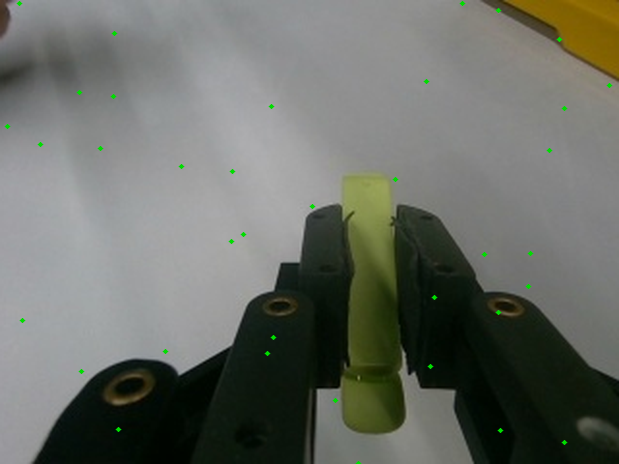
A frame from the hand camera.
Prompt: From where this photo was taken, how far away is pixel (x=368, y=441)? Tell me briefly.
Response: Seen from the camera, pixel (x=368, y=441) lies at a depth of 127 millimeters.

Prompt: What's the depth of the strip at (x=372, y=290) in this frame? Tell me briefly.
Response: The strip at (x=372, y=290) has a depth from the camera of 91 millimeters.

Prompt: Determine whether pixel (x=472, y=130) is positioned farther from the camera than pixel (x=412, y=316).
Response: Yes.

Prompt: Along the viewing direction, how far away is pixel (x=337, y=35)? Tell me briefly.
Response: From the viewpoint of this photo, pixel (x=337, y=35) is 249 millimeters away.

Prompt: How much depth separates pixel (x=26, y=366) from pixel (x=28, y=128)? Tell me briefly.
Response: Along the optical axis, pixel (x=28, y=128) is offset behind pixel (x=26, y=366) by 81 millimeters.

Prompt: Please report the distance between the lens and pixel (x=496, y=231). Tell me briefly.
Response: The camera is separated from pixel (x=496, y=231) by 161 millimeters.

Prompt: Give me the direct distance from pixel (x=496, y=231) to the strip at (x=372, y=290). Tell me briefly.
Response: The vector from pixel (x=496, y=231) to the strip at (x=372, y=290) has a length of 93 millimeters.

